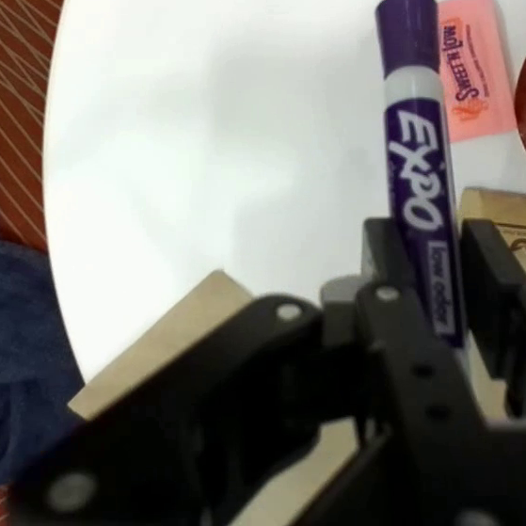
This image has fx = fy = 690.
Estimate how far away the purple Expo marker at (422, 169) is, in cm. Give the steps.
Real span ≈ 1.5 cm
Endpoints: (386, 172), (450, 167)
Span in the image = √((450 − 386)² + (172 − 167)²) = 64 px
Depth = focal length × real span ÷ span in the image = 690 × 1.5 ÷ 64 = 16.2 cm
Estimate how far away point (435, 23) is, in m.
0.182
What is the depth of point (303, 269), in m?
0.331
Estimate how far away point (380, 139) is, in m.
0.312
